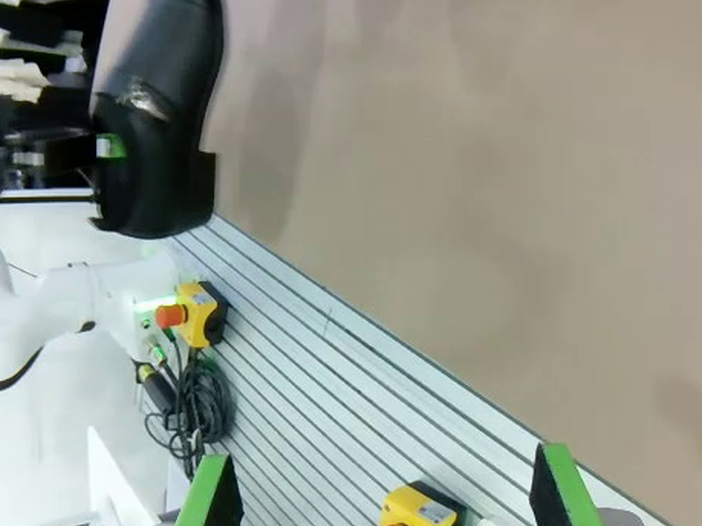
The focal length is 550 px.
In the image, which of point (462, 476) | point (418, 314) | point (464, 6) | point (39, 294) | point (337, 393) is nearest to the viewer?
point (464, 6)

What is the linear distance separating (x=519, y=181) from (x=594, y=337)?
0.110 metres

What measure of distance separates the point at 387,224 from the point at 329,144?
3.75 inches

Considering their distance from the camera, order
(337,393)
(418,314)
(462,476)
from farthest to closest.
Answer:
(337,393), (462,476), (418,314)

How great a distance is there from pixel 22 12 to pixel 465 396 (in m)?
1.777

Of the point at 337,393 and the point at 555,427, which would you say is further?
the point at 337,393

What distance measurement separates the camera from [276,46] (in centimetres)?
51.9

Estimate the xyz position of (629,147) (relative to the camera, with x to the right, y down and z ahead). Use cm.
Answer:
(16.0, -6.9, 29.0)

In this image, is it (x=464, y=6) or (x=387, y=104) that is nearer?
(x=464, y=6)

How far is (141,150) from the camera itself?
406 millimetres

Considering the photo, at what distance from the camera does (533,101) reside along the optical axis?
0.333 m

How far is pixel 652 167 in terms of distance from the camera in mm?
281

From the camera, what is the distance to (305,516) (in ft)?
2.476

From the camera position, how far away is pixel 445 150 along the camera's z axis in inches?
15.15

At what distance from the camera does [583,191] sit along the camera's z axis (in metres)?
0.314

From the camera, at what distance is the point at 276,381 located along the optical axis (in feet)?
2.563

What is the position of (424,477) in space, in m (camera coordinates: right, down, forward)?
(0.081, 0.240, 0.589)

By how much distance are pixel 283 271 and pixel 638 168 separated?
0.532 metres

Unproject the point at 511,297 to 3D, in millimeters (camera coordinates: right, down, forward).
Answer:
(105, 22, 353)

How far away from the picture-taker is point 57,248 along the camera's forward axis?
111.9 centimetres

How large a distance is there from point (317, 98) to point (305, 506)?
1.871 ft

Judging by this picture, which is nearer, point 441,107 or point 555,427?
point 555,427

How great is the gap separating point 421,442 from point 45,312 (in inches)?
23.74
